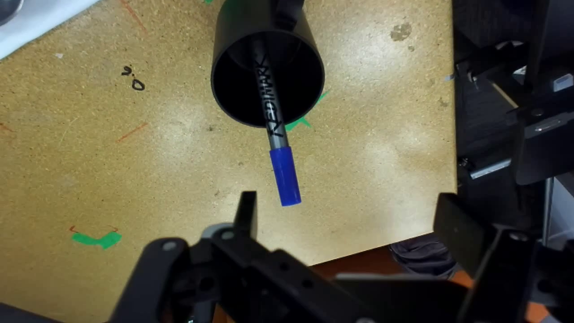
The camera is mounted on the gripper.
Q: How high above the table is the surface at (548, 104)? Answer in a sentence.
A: The surface at (548, 104) is 8.3 centimetres above the table.
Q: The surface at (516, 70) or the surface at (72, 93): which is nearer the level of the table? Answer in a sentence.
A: Of the surface at (516, 70) and the surface at (72, 93), the surface at (72, 93) is lower.
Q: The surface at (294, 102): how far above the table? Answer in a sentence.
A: Relative to the table, the height of the surface at (294, 102) is 8.9 centimetres.
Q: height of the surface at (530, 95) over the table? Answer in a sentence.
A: Measured up from the table, the surface at (530, 95) is at 6.7 centimetres.
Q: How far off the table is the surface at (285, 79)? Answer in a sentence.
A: Relative to the table, the height of the surface at (285, 79) is 5.8 centimetres.
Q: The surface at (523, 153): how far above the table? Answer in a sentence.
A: The surface at (523, 153) is 6.2 centimetres above the table.
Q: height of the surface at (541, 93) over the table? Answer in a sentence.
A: The surface at (541, 93) is 7.1 centimetres above the table.
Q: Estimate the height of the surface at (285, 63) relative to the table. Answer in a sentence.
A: Relative to the table, the height of the surface at (285, 63) is 4.2 centimetres.
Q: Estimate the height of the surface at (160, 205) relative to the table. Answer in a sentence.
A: Relative to the table, the height of the surface at (160, 205) is 0.0 centimetres.
